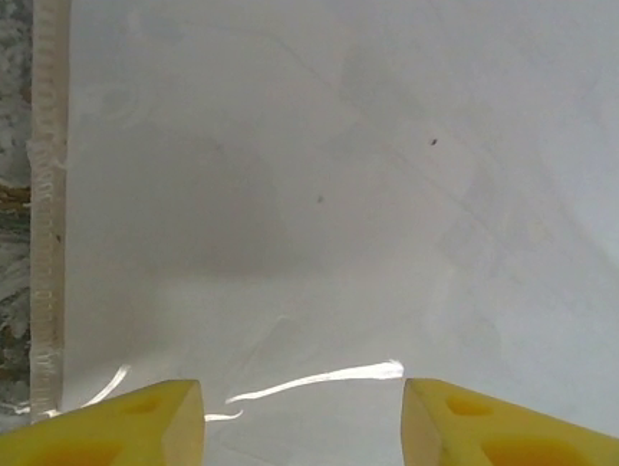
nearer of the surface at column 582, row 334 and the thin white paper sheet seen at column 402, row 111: The thin white paper sheet seen at column 402, row 111.
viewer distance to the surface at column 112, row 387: 0.103 m.
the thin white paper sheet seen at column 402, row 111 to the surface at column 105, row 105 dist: 0.054 m.
